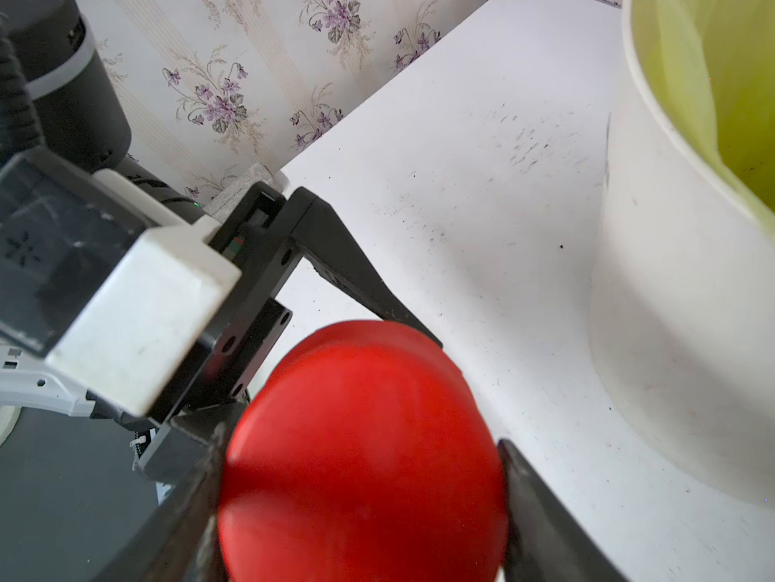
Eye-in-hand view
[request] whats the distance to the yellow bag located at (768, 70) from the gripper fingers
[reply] about 30.5 cm
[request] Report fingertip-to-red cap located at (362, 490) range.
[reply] about 1.7 cm
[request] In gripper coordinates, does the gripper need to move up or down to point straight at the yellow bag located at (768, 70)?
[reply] up
